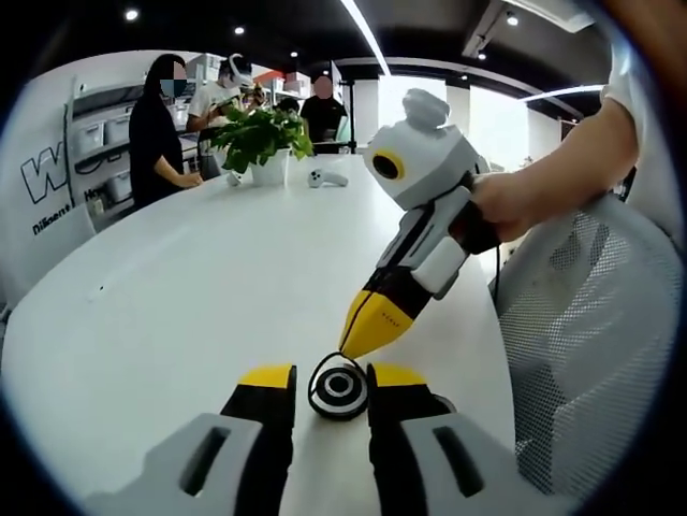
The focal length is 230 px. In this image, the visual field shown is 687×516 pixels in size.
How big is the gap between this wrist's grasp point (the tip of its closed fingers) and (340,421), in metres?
0.053

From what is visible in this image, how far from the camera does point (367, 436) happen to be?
0.117m

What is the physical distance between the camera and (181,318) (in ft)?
0.674

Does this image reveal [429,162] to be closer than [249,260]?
Yes

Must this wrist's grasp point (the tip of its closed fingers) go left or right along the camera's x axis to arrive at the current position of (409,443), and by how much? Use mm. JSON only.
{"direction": "right", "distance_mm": 17}

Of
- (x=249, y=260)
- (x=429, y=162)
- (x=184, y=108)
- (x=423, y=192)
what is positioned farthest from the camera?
(x=184, y=108)

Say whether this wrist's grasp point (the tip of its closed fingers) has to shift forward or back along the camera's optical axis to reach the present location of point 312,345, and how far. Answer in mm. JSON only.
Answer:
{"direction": "forward", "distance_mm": 73}

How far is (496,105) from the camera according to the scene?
11.332 feet

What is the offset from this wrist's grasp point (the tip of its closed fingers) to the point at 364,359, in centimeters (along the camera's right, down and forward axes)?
(1.8, 2.2, 6.0)

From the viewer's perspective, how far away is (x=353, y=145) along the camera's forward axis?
190.4 centimetres

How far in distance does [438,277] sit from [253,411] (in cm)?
11.3

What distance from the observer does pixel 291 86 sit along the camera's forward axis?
3.204m

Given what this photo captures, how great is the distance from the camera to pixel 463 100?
3.781 meters

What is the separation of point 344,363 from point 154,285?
0.301 metres

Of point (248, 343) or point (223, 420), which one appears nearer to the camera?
point (223, 420)

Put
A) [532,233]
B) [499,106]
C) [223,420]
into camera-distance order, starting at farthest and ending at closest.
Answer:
1. [499,106]
2. [532,233]
3. [223,420]

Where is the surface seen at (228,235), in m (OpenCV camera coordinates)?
(-0.209, -0.050, 0.391)

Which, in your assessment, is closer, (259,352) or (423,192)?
(423,192)

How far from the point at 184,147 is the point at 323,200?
267.4 centimetres

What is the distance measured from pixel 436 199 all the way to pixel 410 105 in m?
0.071

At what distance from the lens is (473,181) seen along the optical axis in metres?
0.142

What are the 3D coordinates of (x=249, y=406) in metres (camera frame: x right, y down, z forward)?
(-0.033, 0.053, 0.067)

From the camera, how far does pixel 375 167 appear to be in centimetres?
16.3

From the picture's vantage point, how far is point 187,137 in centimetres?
201.1

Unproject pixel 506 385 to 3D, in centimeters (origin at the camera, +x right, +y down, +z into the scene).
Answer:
(14.4, 10.5, 13.3)

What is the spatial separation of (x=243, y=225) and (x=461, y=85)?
20.164 feet

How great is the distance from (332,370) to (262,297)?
13.6cm
